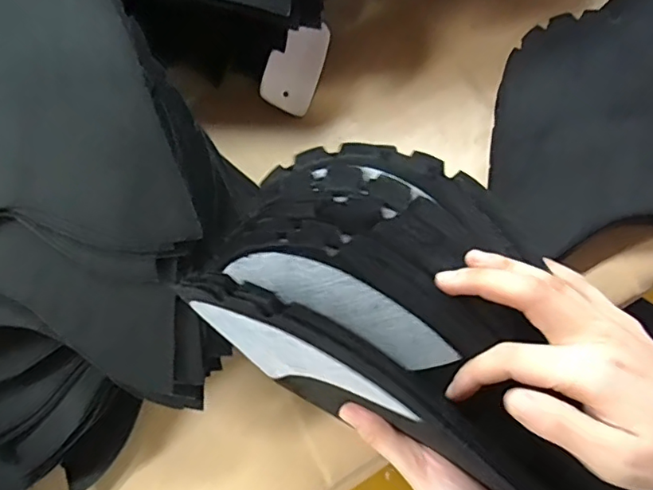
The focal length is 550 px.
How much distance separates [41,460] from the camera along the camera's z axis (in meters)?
0.44

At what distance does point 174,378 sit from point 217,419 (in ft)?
0.31

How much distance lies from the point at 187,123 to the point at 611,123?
348mm

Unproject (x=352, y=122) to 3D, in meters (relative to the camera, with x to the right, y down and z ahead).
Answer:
(0.026, -0.119, 0.531)

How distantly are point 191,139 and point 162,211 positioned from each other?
2.43 inches

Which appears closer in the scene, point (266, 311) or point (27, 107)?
point (266, 311)

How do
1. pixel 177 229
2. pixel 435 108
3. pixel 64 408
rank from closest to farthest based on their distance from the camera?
pixel 177 229, pixel 64 408, pixel 435 108

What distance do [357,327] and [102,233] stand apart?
7.49 inches

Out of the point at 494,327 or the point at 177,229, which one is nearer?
the point at 494,327

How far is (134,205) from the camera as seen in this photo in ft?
1.23

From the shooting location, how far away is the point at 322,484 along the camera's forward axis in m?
0.45

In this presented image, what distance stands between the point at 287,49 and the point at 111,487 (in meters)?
0.41

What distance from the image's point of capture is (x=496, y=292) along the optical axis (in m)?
0.27

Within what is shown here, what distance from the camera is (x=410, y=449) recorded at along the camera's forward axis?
1.061ft

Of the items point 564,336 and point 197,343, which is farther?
point 197,343

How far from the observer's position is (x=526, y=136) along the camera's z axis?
0.47 metres

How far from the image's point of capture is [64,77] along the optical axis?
0.38 metres

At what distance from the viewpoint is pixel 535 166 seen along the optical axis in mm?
462

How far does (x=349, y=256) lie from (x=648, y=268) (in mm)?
295

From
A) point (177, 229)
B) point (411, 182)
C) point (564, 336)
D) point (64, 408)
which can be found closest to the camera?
point (564, 336)

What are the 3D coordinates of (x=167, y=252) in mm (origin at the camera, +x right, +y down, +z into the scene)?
(-107, 5, 378)

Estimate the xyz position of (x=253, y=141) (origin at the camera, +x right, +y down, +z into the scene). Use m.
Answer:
(-0.071, -0.101, 0.541)

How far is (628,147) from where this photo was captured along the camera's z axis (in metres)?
0.45
